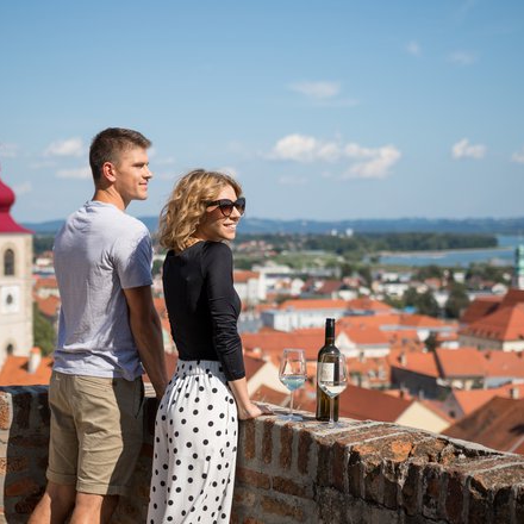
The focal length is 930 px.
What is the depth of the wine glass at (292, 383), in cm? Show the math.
Endpoints: (291, 348), (291, 410)
Physical size ≈ 22.5 cm
Size in pixels = 410 - 348 = 62 px
Distance from the camera = focal length · physical size / size in pixels = 930 · 22.5 / 62 = 337.5 cm
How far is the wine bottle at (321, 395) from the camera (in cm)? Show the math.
Endpoints: (327, 318), (326, 421)
Physical size ≈ 36.0 cm
Size in pixels = √((327 - 326)² + (421 - 318)²) = 103 px
Distance from the camera = focal length · physical size / size in pixels = 930 · 36.0 / 103 = 325.0 cm
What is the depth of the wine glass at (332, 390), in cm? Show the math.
Endpoints: (331, 352), (331, 423)
Physical size ≈ 24.5 cm
Size in pixels = 423 - 352 = 71 px
Distance from the camera = focal length · physical size / size in pixels = 930 · 24.5 / 71 = 320.9 cm
